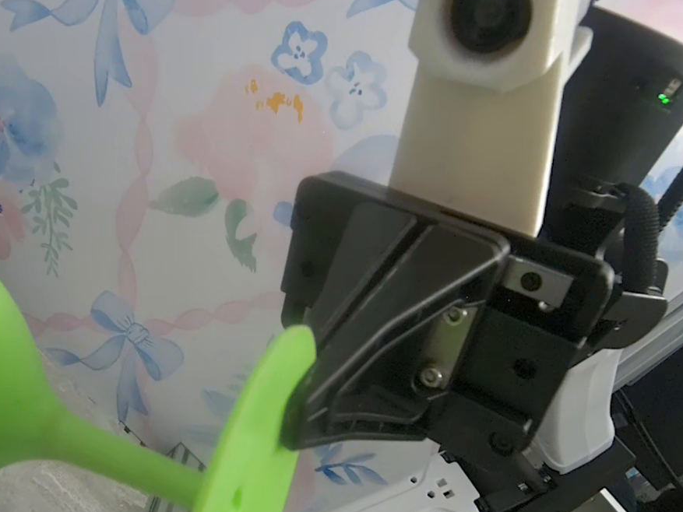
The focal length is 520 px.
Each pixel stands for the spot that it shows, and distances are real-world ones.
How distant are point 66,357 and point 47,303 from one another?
78 mm

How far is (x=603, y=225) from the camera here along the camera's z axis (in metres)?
0.265

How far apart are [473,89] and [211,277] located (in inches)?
21.53

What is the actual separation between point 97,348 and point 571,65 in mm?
666

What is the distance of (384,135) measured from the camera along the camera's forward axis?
2.134 feet

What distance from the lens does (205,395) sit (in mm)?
701

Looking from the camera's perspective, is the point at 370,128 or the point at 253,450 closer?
the point at 253,450

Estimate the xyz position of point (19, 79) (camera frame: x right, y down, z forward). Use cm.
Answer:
(-39.7, -20.4, 60.0)

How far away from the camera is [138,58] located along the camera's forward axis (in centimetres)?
61.0

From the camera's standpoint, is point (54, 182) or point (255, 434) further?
point (54, 182)

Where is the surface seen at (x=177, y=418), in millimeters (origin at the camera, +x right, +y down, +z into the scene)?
(-238, 219, 705)

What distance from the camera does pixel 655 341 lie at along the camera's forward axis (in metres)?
0.728

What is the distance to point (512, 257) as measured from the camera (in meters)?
0.178

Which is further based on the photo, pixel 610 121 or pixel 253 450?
pixel 610 121

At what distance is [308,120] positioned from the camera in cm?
64.0

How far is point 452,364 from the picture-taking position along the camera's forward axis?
172mm

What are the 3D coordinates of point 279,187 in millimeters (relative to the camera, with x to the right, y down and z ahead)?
(-81, -76, 652)

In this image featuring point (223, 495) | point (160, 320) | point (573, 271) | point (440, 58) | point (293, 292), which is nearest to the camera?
point (223, 495)

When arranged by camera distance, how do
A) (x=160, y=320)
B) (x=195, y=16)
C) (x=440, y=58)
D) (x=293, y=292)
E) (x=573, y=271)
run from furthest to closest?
(x=160, y=320), (x=195, y=16), (x=293, y=292), (x=573, y=271), (x=440, y=58)

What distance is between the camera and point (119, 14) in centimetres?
59.9

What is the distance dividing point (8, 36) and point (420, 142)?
0.627m

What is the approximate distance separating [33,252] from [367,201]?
62.3cm

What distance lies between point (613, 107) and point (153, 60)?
20.87 inches
